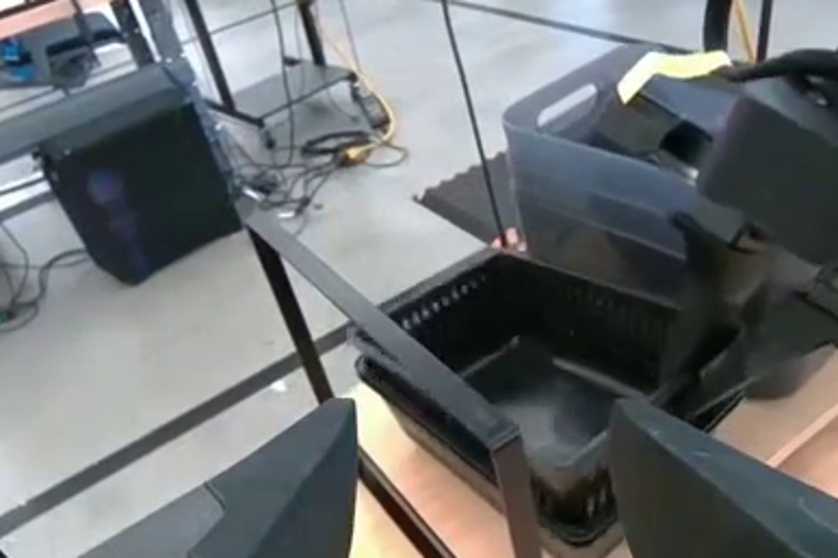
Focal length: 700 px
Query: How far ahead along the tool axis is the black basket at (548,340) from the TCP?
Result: About 32.5 centimetres
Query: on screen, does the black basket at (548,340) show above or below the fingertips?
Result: Above
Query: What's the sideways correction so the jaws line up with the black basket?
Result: Right by 7.1 centimetres
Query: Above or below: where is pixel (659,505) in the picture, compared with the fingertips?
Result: Below
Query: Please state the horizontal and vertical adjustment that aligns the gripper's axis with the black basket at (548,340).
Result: Right by 7.1 centimetres and down by 11.3 centimetres
